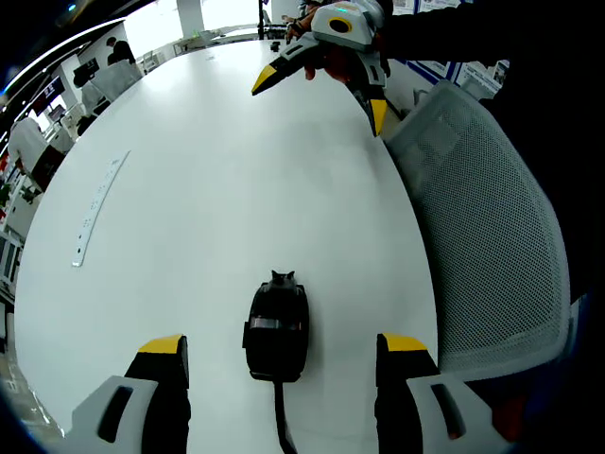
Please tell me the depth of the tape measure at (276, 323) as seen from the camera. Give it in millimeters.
129
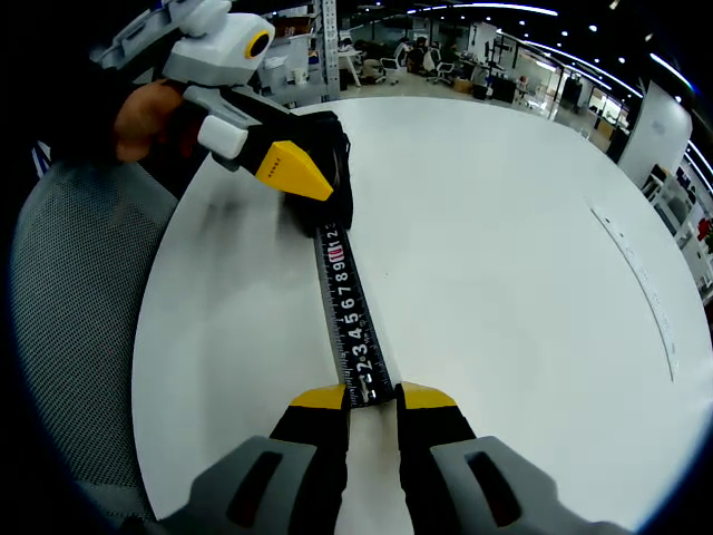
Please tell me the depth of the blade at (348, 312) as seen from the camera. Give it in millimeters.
137
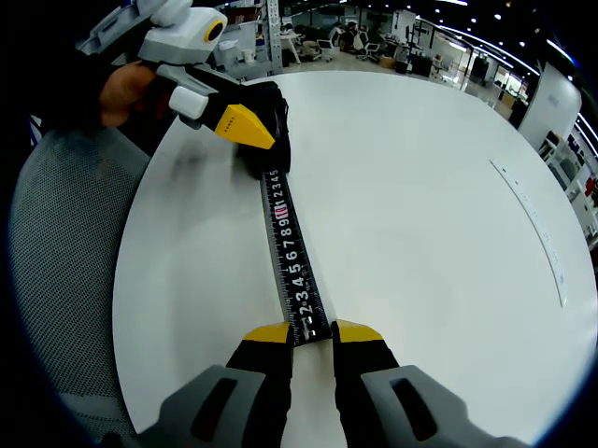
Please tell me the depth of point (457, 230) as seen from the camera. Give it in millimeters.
158
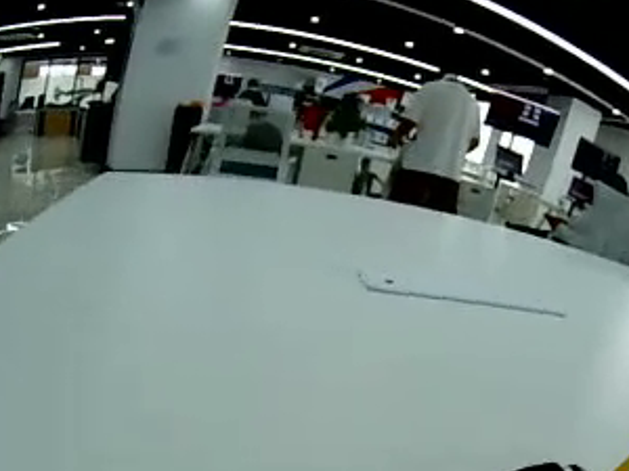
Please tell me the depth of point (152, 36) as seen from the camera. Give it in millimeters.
4676
